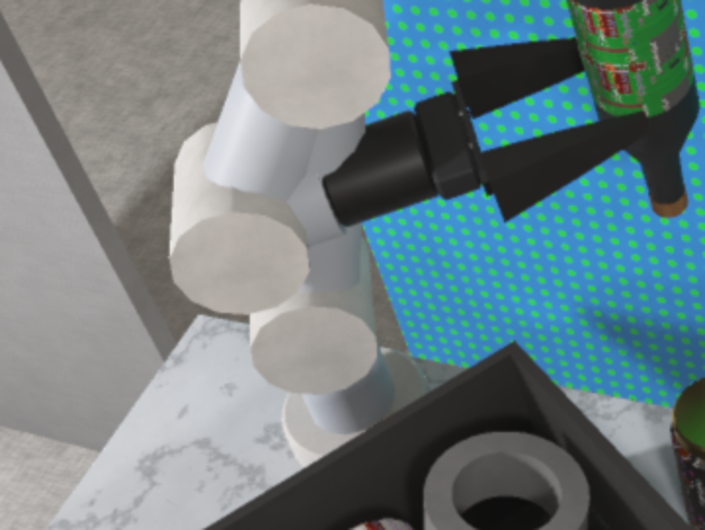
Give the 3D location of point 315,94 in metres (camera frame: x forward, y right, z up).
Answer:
(1.002, -0.025, 0.114)

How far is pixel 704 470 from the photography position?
105.1cm

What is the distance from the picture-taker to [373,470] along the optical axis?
1.089 metres

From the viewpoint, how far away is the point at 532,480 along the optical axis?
106.1 centimetres

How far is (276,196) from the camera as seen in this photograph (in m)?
1.064

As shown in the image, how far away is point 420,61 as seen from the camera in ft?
4.924

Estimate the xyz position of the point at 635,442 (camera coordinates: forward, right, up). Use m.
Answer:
(1.214, 0.233, -0.147)

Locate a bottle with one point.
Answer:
(631, 24)

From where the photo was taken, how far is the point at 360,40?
38.34 inches

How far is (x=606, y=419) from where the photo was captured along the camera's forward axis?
124.0 cm

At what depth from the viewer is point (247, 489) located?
1296 mm
